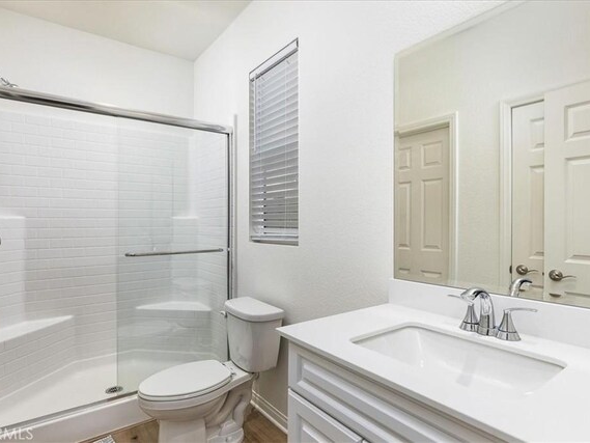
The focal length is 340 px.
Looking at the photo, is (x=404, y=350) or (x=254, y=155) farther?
(x=254, y=155)

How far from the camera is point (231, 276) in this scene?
243 centimetres

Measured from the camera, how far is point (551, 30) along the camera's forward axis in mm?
948

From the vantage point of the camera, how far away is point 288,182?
6.48 ft

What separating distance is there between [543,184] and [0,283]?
2934 millimetres

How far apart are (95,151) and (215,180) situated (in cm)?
110

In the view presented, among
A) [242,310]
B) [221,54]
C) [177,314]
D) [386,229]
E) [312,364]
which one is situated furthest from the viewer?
[221,54]

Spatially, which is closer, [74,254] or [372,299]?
[372,299]

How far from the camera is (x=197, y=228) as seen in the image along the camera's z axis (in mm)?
2333

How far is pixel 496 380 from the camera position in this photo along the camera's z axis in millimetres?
904

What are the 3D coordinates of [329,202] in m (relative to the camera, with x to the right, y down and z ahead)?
(0.17, -0.09, 1.66)

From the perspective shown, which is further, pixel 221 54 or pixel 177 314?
pixel 221 54

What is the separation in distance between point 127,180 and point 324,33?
1.47 m

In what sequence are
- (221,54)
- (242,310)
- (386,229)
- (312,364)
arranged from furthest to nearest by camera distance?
(221,54)
(242,310)
(386,229)
(312,364)

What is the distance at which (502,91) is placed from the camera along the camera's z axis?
1058 millimetres

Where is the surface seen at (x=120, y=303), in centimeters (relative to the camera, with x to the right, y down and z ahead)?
(-109, 51, 213)

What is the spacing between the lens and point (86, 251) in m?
2.64

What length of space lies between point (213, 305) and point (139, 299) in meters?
0.48

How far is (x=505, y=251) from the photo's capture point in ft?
3.44

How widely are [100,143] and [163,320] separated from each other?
1.55 meters

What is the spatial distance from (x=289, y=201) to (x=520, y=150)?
46.8 inches

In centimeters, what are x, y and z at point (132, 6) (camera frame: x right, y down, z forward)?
(-112, -147, 233)

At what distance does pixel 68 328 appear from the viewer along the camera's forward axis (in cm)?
251
